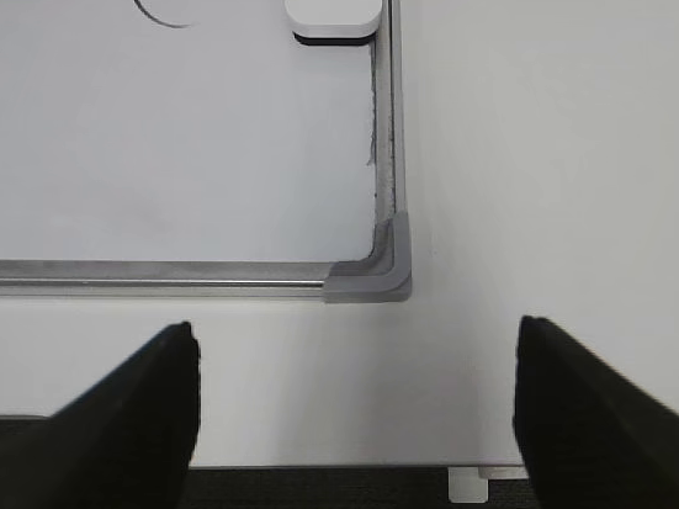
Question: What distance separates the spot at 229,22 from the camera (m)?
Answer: 0.398

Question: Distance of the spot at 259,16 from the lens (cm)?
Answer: 40.0

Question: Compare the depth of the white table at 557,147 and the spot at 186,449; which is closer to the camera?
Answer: spot at 186,449

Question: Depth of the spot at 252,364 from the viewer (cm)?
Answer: 31.3

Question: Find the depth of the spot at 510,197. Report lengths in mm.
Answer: 346

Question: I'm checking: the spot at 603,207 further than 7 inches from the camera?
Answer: yes

